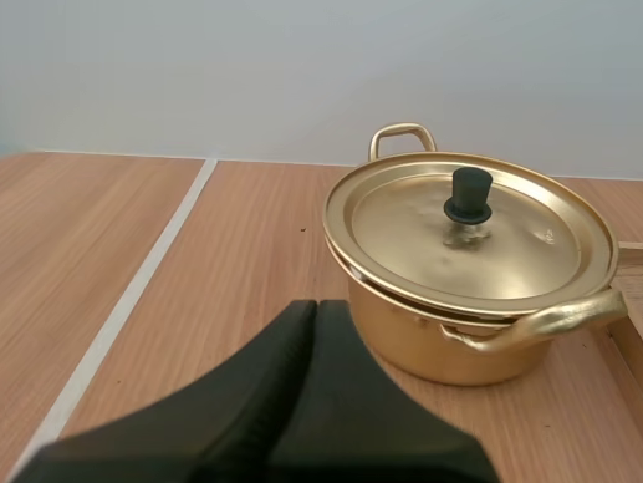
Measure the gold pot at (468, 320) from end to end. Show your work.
True size ≈ 15.9 cm
Edge pixels: (322, 213), (603, 324)
Apparent size = sqrt((603 - 322)^2 + (324 - 213)^2) = 302 px
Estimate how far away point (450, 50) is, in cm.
43.9
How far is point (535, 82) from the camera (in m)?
0.455
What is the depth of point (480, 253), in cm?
25.8
